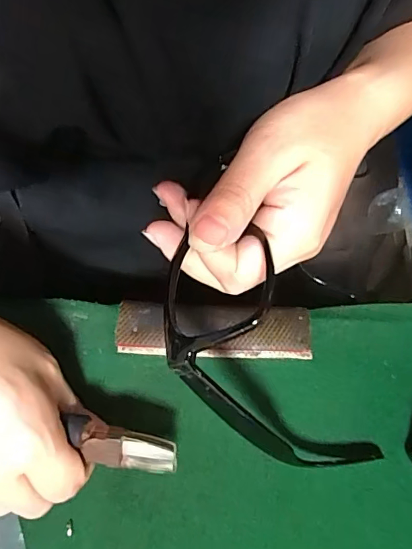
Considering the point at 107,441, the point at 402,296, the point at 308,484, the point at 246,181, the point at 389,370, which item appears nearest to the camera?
the point at 246,181

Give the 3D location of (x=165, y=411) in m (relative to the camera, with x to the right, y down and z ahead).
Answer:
(-0.023, 0.078, 0.266)

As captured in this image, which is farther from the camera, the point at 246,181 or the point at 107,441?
the point at 107,441

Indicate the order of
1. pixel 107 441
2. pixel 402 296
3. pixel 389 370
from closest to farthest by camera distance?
pixel 107 441 < pixel 389 370 < pixel 402 296

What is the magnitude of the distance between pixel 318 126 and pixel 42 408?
0.554 ft

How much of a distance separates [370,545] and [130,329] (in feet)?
0.57

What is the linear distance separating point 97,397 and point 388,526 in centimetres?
17.1

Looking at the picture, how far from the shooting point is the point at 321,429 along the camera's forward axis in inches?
10.43

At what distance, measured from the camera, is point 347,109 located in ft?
0.65

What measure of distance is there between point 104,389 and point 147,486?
58 millimetres

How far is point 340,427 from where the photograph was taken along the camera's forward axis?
26.5 cm

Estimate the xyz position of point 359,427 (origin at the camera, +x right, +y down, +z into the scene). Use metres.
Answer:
(0.089, 0.088, 0.265)

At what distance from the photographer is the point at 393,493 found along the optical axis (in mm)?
249

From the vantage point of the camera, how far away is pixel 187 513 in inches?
9.65

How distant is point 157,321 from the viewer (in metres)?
0.28

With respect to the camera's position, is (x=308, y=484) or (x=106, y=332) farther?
(x=106, y=332)

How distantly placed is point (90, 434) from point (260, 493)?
0.316 feet

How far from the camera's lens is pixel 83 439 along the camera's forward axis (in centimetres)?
22.2

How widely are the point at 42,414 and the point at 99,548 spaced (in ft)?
0.28

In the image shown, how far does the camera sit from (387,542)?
239 millimetres

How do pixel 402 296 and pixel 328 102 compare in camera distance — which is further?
pixel 402 296

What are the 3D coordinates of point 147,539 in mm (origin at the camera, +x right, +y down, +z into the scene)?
(-30, 134, 239)

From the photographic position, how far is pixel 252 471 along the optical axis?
0.831ft
